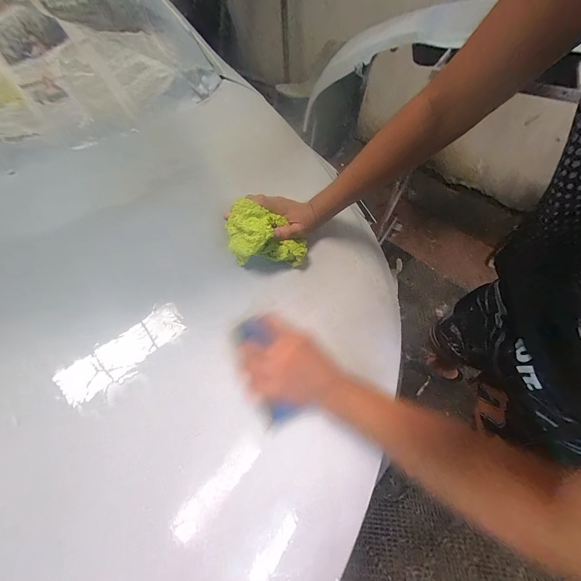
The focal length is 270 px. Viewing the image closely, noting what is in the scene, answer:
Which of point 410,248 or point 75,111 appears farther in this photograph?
point 410,248

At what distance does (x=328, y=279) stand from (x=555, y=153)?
5.966ft

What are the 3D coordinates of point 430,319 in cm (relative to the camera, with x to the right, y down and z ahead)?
(69.6, 14.6, 134.7)

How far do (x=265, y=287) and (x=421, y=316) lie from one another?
3.860ft

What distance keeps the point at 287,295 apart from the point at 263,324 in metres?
0.09

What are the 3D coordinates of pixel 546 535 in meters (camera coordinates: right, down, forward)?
(0.187, 0.179, 0.198)

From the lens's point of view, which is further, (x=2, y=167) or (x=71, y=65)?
(x=71, y=65)

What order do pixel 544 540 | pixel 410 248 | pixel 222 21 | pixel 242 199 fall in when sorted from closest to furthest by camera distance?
pixel 544 540
pixel 242 199
pixel 222 21
pixel 410 248

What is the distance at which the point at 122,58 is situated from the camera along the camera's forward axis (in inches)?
22.03

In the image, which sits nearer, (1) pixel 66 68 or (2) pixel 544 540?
(2) pixel 544 540

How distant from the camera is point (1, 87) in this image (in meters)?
0.49

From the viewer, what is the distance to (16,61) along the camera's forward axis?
51.2cm

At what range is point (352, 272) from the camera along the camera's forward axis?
52.9 cm

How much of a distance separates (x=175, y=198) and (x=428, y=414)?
0.58m

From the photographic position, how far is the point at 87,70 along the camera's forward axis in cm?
53.4

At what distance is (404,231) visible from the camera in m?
1.73

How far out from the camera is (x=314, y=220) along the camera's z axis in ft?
1.59

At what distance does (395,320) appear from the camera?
1.716 ft

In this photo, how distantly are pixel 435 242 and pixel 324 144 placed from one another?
875 mm

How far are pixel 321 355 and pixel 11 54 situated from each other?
789 millimetres

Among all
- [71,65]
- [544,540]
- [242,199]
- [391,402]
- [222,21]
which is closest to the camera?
[544,540]

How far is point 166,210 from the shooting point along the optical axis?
571mm

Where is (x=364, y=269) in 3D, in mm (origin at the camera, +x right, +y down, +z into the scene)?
(148, -43, 542)
